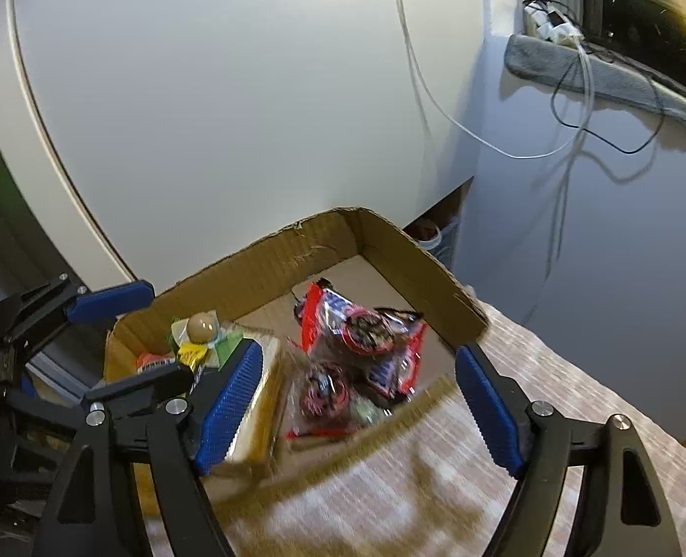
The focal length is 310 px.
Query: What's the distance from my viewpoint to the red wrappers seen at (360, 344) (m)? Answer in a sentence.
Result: The camera's distance to the red wrappers seen at (360, 344) comes out to 0.178 metres.
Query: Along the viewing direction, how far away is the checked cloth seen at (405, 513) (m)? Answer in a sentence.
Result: The checked cloth seen at (405, 513) has a depth from the camera of 0.152 metres.
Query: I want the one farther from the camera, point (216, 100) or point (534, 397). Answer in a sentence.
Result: When point (216, 100) and point (534, 397) are compared by camera distance, the farther is point (216, 100).
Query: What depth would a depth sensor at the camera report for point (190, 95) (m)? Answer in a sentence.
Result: The depth of point (190, 95) is 0.194 metres.
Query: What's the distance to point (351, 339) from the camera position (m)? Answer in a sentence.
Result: The distance between the lens and point (351, 339) is 0.178 metres.
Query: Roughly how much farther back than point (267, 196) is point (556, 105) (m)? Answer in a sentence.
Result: How much farther point (556, 105) is than point (267, 196) from the camera: 0.053 metres.
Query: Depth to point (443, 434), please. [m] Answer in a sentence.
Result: Point (443, 434) lies at roughly 0.184 metres from the camera.
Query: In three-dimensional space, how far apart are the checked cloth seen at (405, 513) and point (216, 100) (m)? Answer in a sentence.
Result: The distance of the checked cloth seen at (405, 513) from point (216, 100) is about 0.342 metres.
